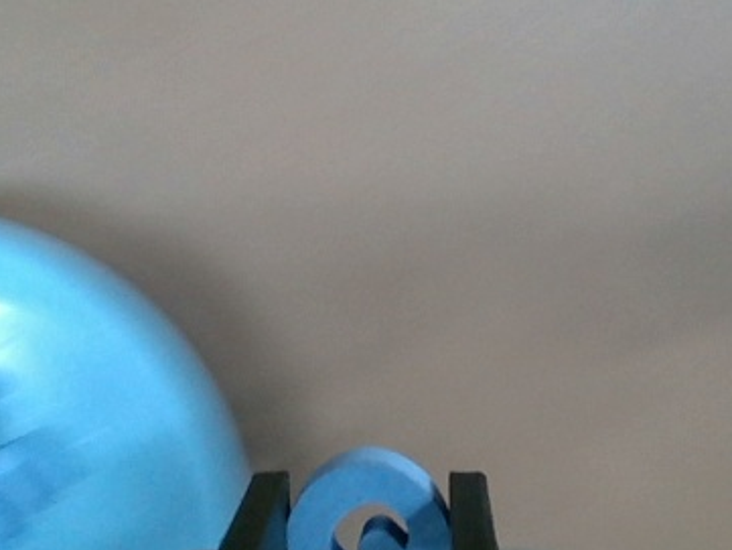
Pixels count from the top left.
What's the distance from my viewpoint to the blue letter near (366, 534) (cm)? 15.4 centimetres
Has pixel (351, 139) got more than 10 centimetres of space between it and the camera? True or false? true
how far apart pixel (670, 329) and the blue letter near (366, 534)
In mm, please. 143 millimetres
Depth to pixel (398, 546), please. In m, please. 0.152 metres
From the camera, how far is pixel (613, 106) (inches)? 9.4 inches
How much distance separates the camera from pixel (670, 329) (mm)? 251 millimetres
